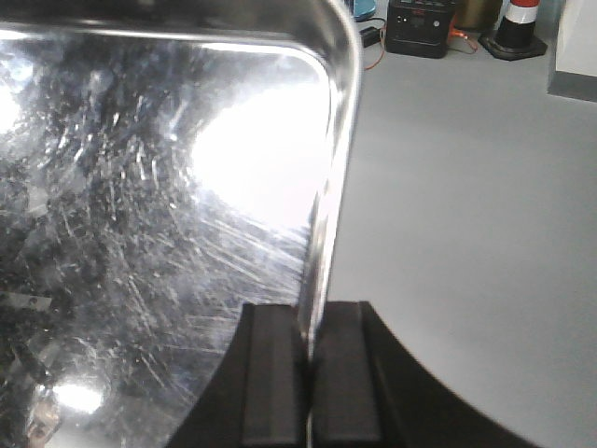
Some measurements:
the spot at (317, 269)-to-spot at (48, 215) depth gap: 2.1 inches
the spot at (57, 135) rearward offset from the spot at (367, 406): 4.8 inches
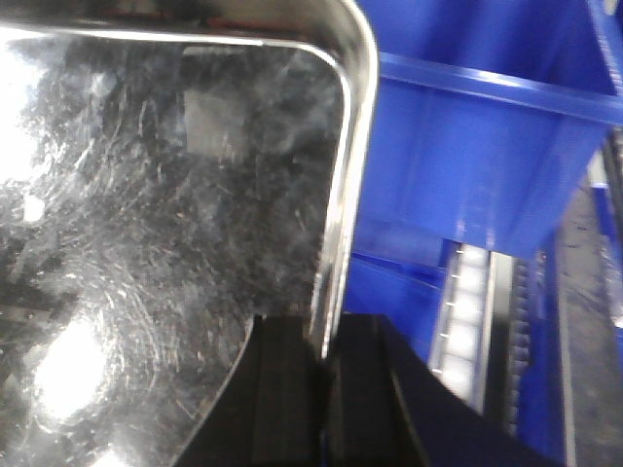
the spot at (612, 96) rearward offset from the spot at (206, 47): 6.8 inches
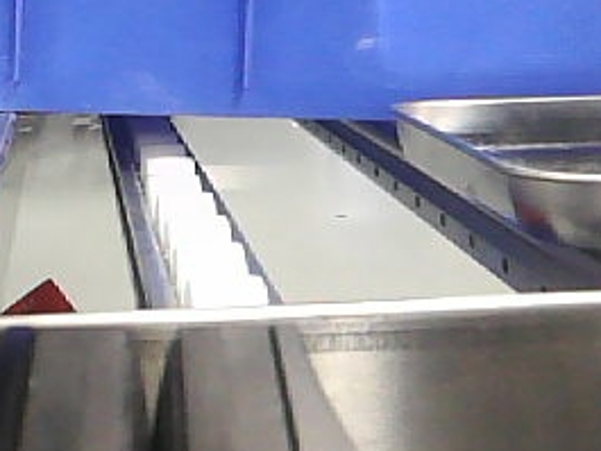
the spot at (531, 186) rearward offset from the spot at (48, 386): 10.0 inches
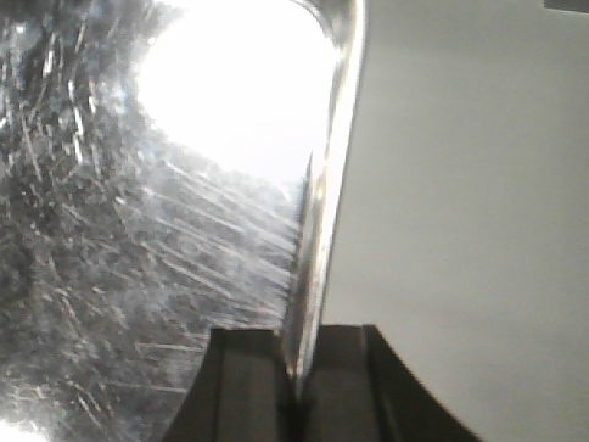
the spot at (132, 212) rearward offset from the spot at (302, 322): 1.6 inches
